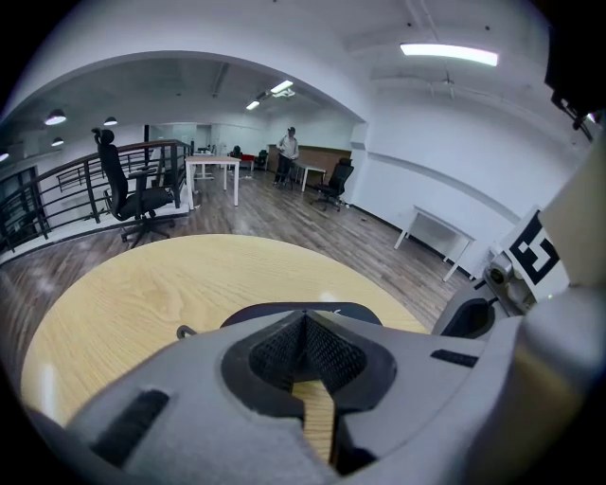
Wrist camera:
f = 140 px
The white desk at (213, 160) vs the point at (284, 194): is the first one nearer the camera? Write 1 for yes and 0 for no. Answer: 1
Range to the person at (289, 152) in m? Answer in a sentence. Answer: The distance from the camera to the person at (289, 152) is 3.48m.
What's the camera depth reading for the point at (215, 289) in m? Answer in a sentence. Answer: The range from the camera to the point at (215, 289) is 0.17m.
What distance is the point at (385, 187) from the camera at in m? Answer in a sentence. Answer: From the lens, the point at (385, 187) is about 2.87m away.
I'd like the distance from the camera to the point at (324, 206). Answer in m. Answer in a sentence. Answer: The point at (324, 206) has a depth from the camera of 3.21m.
Give the depth of the point at (314, 125) relative to the camera. Answer in m. Answer in a sentence. Answer: The estimated depth of the point at (314, 125) from the camera is 3.79m.
